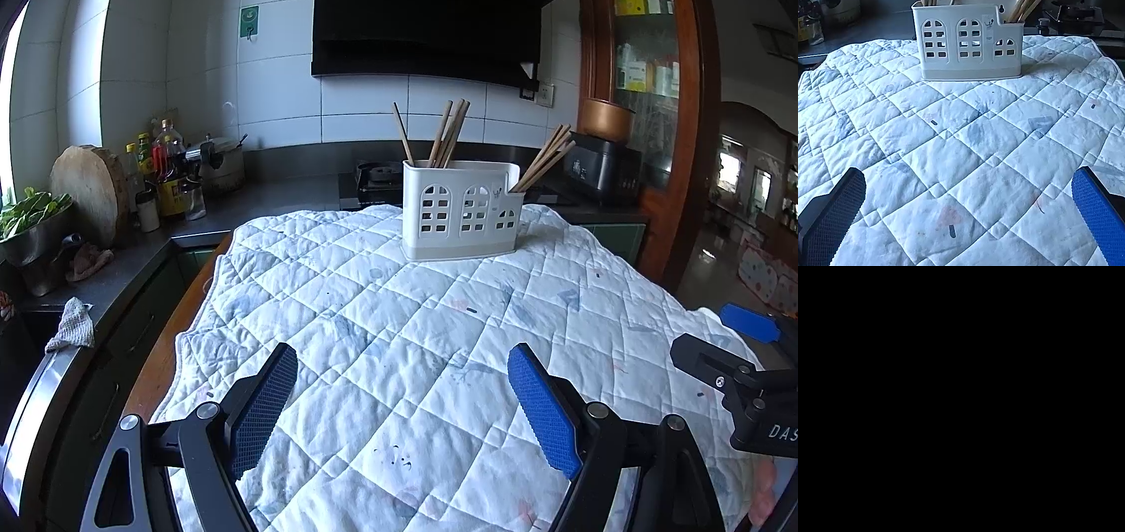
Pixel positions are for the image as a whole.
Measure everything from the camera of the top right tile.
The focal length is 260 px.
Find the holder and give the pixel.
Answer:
(970, 39)

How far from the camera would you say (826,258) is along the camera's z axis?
0.248 feet

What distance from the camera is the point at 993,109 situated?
39.4cm

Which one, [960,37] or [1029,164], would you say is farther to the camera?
[960,37]

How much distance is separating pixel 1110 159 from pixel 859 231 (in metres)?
0.30

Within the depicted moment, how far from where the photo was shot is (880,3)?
107.9 centimetres

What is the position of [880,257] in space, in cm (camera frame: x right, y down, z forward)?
(-7.6, 11.9, 21.4)

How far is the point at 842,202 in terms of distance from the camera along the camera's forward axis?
0.09 meters

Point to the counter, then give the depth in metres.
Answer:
(885, 20), 0.984 metres

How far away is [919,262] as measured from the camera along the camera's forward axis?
0.21 metres

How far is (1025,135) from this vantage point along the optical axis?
34.0 centimetres

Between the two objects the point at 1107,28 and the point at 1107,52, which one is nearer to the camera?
the point at 1107,52

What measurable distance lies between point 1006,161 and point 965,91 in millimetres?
176

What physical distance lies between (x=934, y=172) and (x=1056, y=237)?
15.3 centimetres

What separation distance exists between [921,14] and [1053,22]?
2.048 ft

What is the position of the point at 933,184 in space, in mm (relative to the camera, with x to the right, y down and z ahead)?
(-31, 58, 285)

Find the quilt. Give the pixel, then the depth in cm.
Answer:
[968, 139], 34.0 cm

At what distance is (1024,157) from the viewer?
306 mm

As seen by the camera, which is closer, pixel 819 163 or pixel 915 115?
pixel 819 163

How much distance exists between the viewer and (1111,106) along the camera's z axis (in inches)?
14.68
